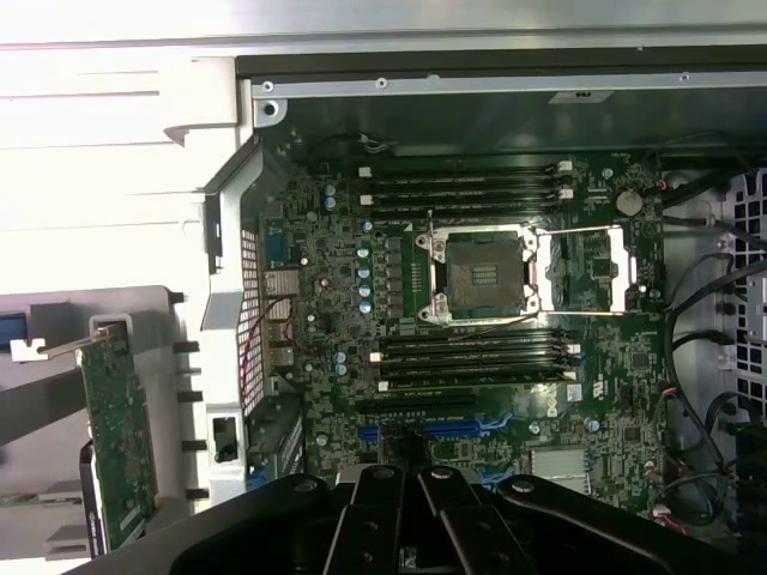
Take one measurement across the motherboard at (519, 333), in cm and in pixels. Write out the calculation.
Physical span ≈ 30.1 cm
Endpoints: (269, 333), (662, 333)
Span in pixels = 662 - 269 = 393 px
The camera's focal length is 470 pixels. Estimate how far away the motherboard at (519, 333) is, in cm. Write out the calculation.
Depth = focal length × physical span / span in pixels = 470 × 30.1 / 393 = 36.0 cm
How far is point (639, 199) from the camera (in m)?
0.357
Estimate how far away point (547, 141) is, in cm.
32.8
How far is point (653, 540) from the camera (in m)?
0.081
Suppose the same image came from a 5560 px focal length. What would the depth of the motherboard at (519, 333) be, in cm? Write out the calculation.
Depth = focal length × physical span / span in pixels = 5560 × 30.1 / 393 = 425.8 cm
